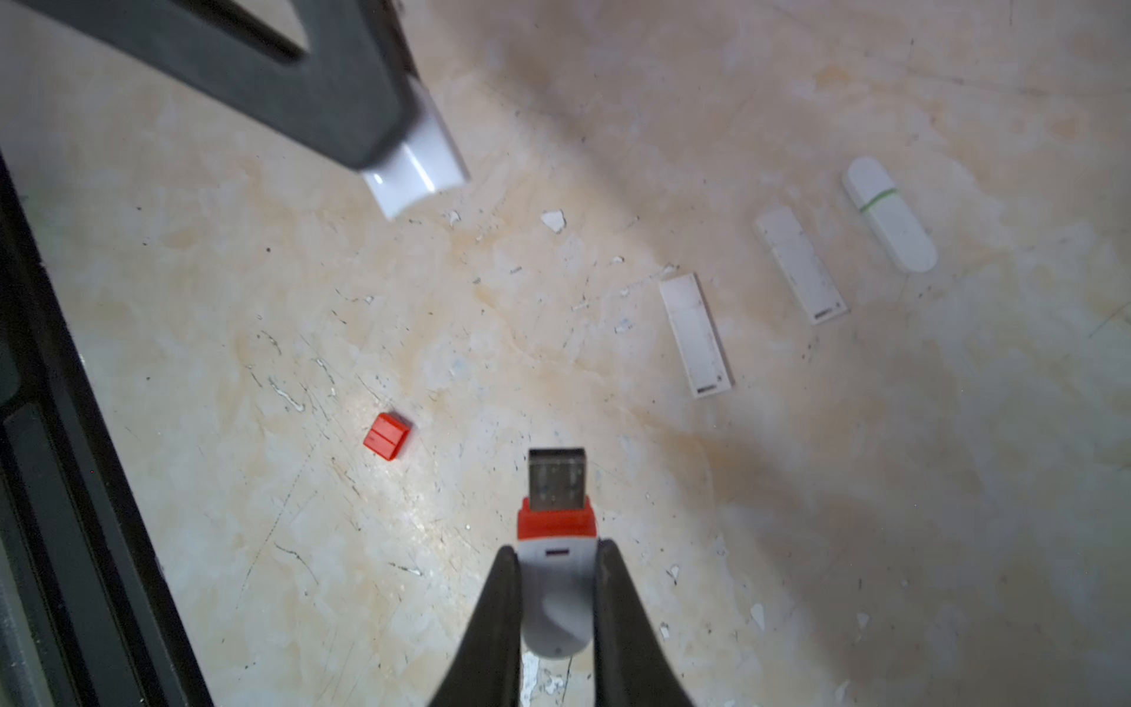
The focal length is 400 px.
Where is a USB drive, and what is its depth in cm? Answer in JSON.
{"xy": [555, 516], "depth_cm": 9.2}
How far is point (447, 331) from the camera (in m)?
0.209
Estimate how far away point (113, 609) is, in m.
0.198
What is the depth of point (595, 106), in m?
0.223
